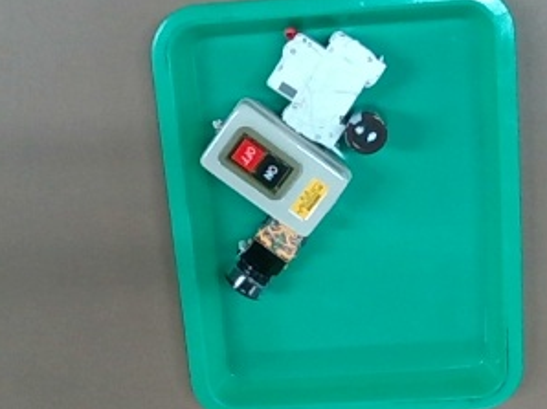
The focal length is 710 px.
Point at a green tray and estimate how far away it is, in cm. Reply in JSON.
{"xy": [393, 316], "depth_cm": 57.9}
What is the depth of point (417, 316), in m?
0.578
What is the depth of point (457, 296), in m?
0.574
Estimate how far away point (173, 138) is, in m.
0.525
